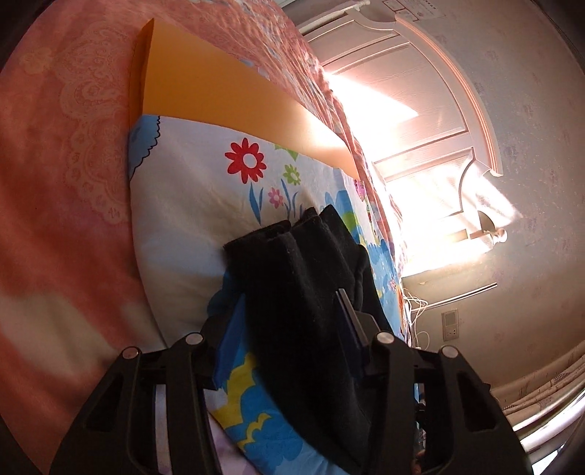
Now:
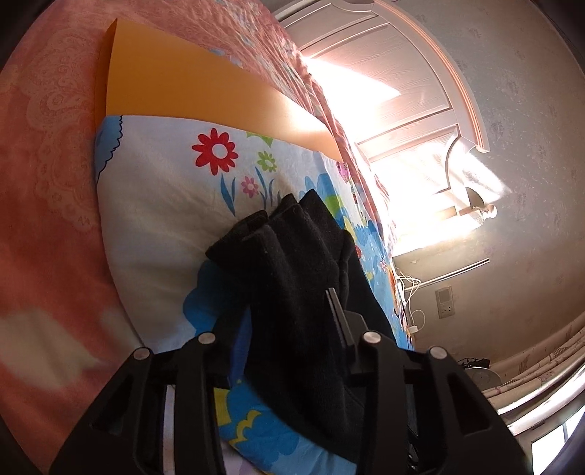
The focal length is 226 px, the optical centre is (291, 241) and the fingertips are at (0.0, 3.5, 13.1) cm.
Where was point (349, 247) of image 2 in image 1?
[364, 260]
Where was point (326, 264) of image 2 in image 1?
[342, 273]
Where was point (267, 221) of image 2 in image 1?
[289, 229]
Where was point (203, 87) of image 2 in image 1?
[235, 96]
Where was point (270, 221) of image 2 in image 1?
[292, 229]
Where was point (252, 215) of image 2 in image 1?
[276, 223]
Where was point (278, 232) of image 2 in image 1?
[298, 239]
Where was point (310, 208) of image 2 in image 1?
[329, 221]
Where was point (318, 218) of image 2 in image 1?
[336, 230]
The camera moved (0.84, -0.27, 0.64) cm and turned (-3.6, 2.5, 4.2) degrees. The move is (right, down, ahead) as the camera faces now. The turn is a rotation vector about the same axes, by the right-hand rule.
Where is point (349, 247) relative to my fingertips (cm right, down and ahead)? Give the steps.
Same point in image 1: (364, 260)
Lens distortion: small
Corrected for the turn = (364, 260) rotated by (3.6, -2.5, -4.2) degrees = (354, 241)
Parallax in y = 241 - 247 = -6 px, too small to triangulate
Estimated depth ≈ 20.7 cm
Right of the camera ≈ 5.5 cm
Down from the camera ≈ 0.6 cm
Offset = (right, down, depth) - fingertips = (5.5, 0.6, 20.7) - (0.0, 3.5, 13.1) = (5.5, -2.9, 7.6) cm
Between the fingers? no
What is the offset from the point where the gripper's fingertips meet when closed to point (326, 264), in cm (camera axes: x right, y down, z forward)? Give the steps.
Same point in image 1: (342, 273)
Lens distortion: small
Corrected for the turn = (342, 273) rotated by (3.6, -2.5, -4.2) degrees = (333, 255)
Parallax in y = 255 - 264 = -9 px, too small to triangulate
Estimated depth ≈ 16.3 cm
Right of the camera = (x - centre x) × depth / focal length = (326 - 291) × 16.3 / 226 = 2.5 cm
Down from the camera = (y - centre y) × depth / focal length = (264 - 241) × 16.3 / 226 = 1.7 cm
Offset = (right, down, depth) - fingertips = (2.5, 1.7, 16.3) - (0.0, 3.5, 13.1) = (2.5, -1.8, 3.2) cm
Between the fingers? no
